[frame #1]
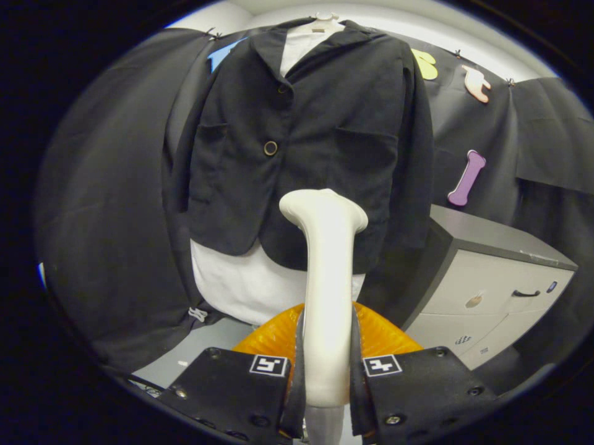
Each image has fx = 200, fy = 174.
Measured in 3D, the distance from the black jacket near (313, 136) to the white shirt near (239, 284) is 313 millimetres.
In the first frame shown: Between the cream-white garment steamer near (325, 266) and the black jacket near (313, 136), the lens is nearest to the cream-white garment steamer.
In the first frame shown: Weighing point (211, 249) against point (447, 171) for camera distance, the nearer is point (211, 249).
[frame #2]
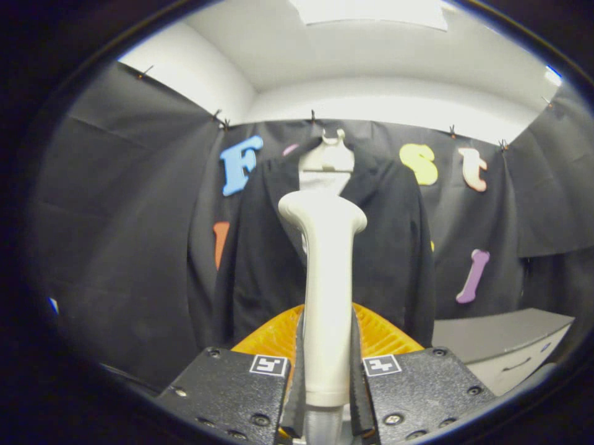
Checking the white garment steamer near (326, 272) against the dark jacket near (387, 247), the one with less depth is the white garment steamer.
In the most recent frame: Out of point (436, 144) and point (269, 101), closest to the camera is point (436, 144).
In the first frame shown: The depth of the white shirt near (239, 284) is 340 millimetres.
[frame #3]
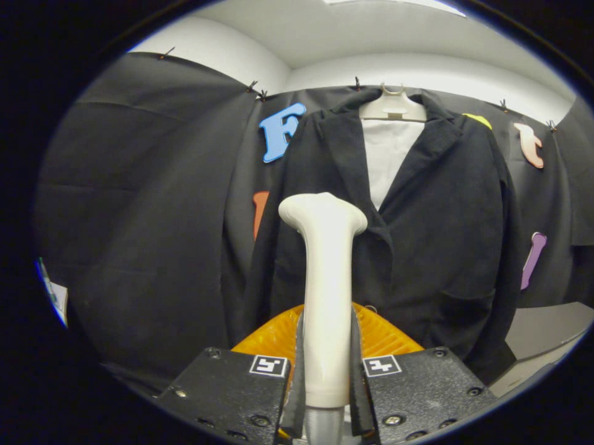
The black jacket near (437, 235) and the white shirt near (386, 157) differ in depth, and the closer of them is the black jacket.
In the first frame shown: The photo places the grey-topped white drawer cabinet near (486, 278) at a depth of 208 millimetres.
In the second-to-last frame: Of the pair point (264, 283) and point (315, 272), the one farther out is point (264, 283).
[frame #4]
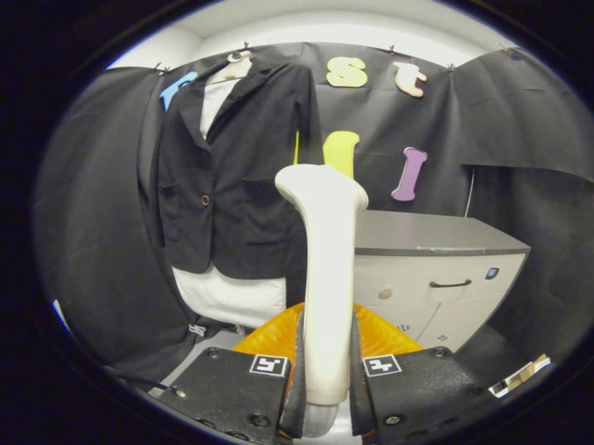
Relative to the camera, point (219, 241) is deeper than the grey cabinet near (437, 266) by 71 millimetres.
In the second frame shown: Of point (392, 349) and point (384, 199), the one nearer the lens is point (392, 349).
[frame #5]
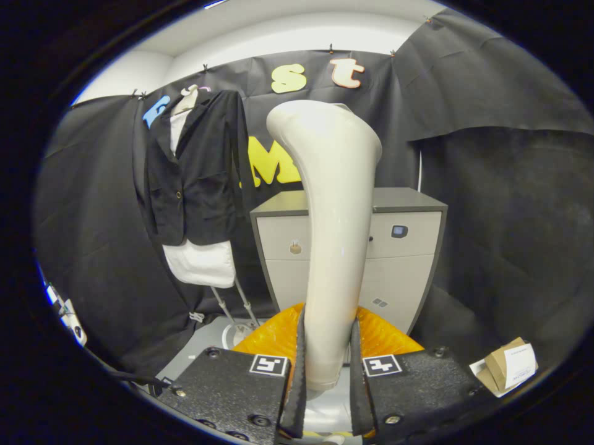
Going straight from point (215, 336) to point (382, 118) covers 1160 millimetres.
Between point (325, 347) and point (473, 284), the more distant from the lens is point (473, 284).
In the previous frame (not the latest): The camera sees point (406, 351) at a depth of 63 millimetres.
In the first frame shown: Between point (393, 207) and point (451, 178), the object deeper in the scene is point (451, 178).
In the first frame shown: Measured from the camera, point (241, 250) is 311 millimetres away.
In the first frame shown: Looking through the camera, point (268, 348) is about 80 millimetres away.
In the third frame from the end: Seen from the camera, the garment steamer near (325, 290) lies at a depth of 113 millimetres.
